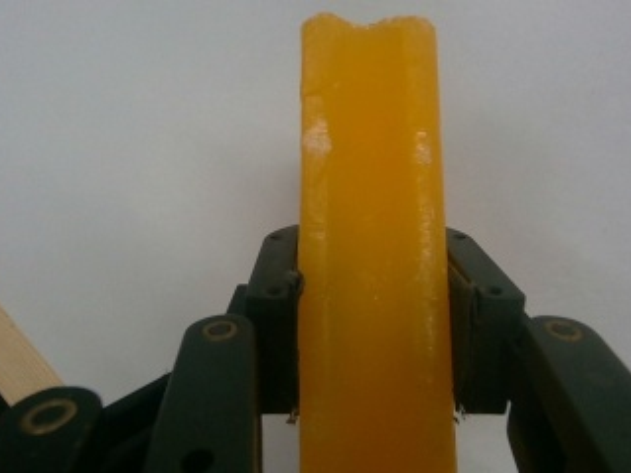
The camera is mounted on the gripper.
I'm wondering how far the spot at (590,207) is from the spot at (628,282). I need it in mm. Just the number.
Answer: 31
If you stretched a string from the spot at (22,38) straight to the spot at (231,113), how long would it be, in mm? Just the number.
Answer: 109
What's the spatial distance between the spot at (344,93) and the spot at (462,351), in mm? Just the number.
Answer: 54
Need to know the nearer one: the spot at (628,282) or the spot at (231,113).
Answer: spot at (628,282)
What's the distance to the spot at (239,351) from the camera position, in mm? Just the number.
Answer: 67
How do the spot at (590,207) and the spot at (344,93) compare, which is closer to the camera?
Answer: spot at (344,93)
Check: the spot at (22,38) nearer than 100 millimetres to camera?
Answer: Nope
